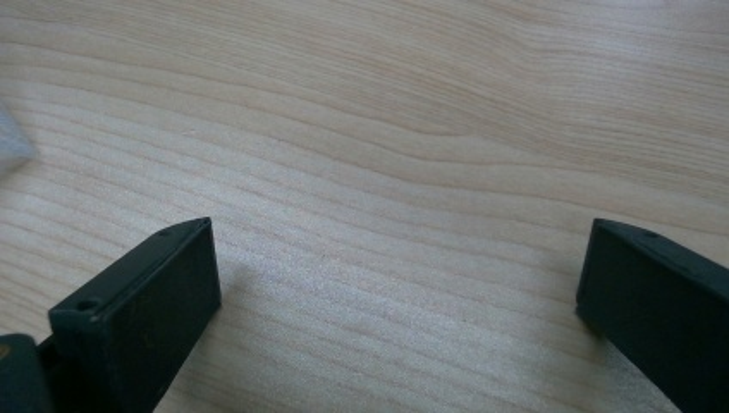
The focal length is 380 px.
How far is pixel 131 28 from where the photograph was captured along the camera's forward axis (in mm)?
143

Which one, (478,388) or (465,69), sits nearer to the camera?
(478,388)

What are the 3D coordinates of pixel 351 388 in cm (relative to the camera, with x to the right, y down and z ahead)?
(-0.3, 4.4, 9.0)

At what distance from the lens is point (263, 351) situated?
0.094 meters

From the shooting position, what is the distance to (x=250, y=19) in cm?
14.5

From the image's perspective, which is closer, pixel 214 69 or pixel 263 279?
pixel 263 279

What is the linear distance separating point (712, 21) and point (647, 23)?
2.5 cm

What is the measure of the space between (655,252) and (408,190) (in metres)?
0.062

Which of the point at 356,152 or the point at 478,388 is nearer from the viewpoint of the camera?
the point at 478,388

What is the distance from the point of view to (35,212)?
11.0cm

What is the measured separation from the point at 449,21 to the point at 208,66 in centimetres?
9.2

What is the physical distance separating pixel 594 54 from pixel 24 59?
20.8 cm

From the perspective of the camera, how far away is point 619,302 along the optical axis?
0.241 feet

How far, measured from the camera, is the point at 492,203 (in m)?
0.110

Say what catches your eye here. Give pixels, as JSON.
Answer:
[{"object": "plastic liner", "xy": [14, 143]}]

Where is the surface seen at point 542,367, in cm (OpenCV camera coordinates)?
(4.4, 4.0, 9.2)

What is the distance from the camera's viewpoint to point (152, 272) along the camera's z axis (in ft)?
0.202

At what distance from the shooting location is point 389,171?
11.5 centimetres
